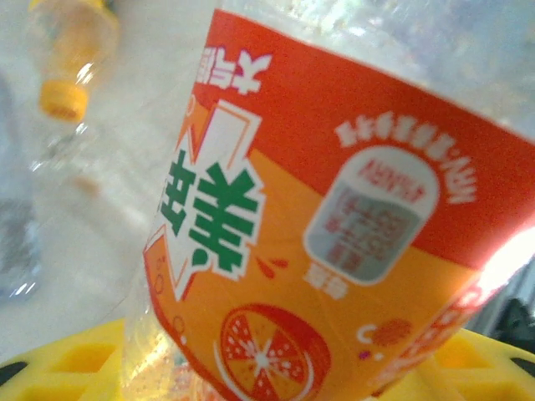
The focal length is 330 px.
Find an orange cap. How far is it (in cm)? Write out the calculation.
Pixel: (63, 99)
Endpoints: (58, 118), (68, 81)
Span in pixels = √((68 - 58)² + (118 - 81)²) = 38 px
Real span ≈ 2.9 cm
Depth = focal length × real span / span in pixels = 330 × 2.9 / 38 = 25.2 cm
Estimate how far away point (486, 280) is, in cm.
4.6
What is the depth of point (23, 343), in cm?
20.9
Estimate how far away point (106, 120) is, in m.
0.285
